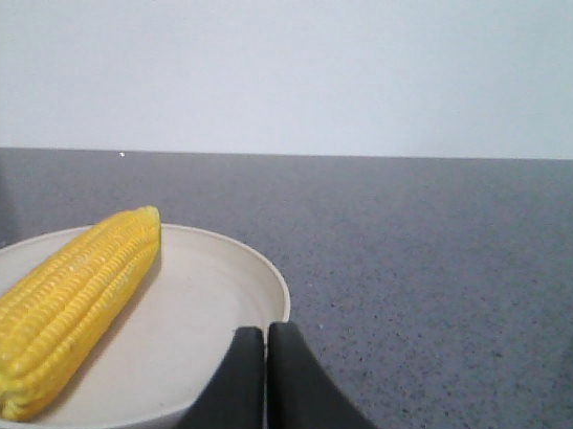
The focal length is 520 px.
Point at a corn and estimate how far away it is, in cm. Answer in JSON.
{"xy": [14, 360], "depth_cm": 21.7}
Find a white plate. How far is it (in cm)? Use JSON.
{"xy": [148, 368], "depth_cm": 26.6}
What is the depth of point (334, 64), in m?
0.621
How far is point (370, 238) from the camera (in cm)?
43.6
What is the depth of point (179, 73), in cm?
61.5
